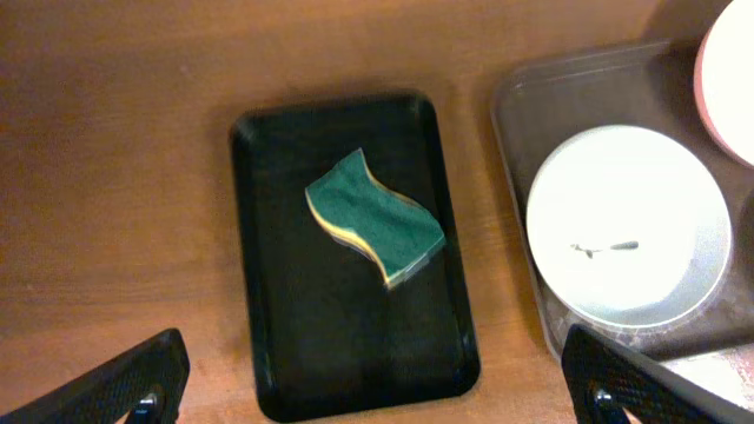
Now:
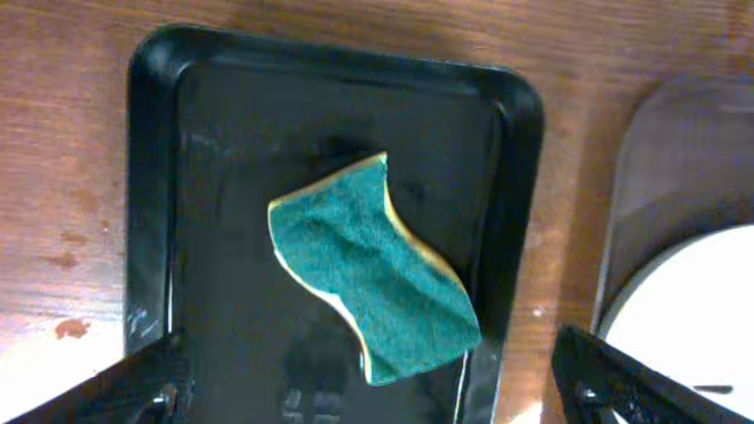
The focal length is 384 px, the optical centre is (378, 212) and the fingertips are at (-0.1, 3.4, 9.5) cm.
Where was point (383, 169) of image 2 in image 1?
[360, 152]
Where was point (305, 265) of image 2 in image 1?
[330, 213]
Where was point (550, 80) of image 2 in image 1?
[442, 93]
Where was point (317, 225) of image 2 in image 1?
[332, 191]
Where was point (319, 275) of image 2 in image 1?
[339, 216]
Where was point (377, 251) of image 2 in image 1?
[368, 198]
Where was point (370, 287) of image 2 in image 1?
[370, 218]
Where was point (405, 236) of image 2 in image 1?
[382, 187]
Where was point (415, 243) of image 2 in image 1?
[389, 190]
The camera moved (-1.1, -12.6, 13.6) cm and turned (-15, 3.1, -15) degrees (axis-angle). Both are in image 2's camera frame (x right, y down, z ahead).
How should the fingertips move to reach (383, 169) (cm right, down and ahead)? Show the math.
Match in image 1: (360, 152)
Lens distortion: small
With the camera's turn undone = (360, 152) rotated by (15, -3.1, 15) degrees = (368, 37)
Disparity in y = 37 - 169 = -132 px
Pixels from centre = 37 - 212 = -175 px
Depth = (focal length * move down - pixels from centre * move ahead) / disparity = (384 * (-12.6) - (-175) * 13.6) / (-132) = (-4838.4 - (-2380)) / (-132) = -2458.4 / (-132) = 18.6 cm
Right of the camera = (x - centre x) * depth / focal length = (383 - 378) * 18.6 / 384 = 0.2 cm
Down from the camera = (y - centre y) * depth / focal length = (169 - 212) * 18.6 / 384 = -2.1 cm
Offset = (right, down, depth) - fingertips = (0.2, -2.1, 18.6) - (-0.1, 3.4, 9.5) = (0.3, -5.5, 9.1) cm
Between the fingers? no
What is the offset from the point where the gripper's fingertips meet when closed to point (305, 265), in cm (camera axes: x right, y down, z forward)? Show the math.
Match in image 1: (330, 213)
Lens distortion: small
With the camera's turn undone = (330, 213) rotated by (15, -3.1, 15) degrees = (322, 95)
Disparity in y = 95 - 265 = -170 px
Pixels from centre = 95 - 212 = -117 px
Depth = (focal length * move down - pixels from centre * move ahead) / disparity = (384 * (-12.6) - (-117) * 13.6) / (-170) = (-4838.4 - (-1591.2)) / (-170) = -3247.2 / (-170) = 19.1 cm
Right of the camera = (x - centre x) * depth / focal length = (305 - 378) * 19.1 / 384 = -3.6 cm
Down from the camera = (y - centre y) * depth / focal length = (265 - 212) * 19.1 / 384 = 2.6 cm
Offset = (right, down, depth) - fingertips = (-3.6, 2.6, 19.1) - (-0.1, 3.4, 9.5) = (-3.5, -0.8, 9.6) cm
Between the fingers? no
